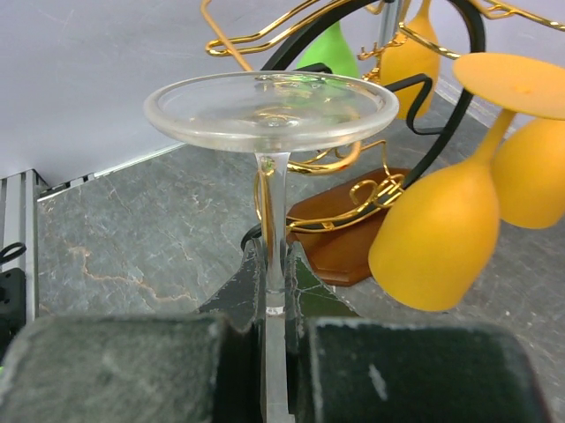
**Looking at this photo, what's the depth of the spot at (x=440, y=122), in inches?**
22.7 in or so.

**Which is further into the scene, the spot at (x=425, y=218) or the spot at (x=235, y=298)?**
the spot at (x=425, y=218)

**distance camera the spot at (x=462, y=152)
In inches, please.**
I'd say 20.8 in.

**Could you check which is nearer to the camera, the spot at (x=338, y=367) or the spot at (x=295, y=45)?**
Closer: the spot at (x=338, y=367)

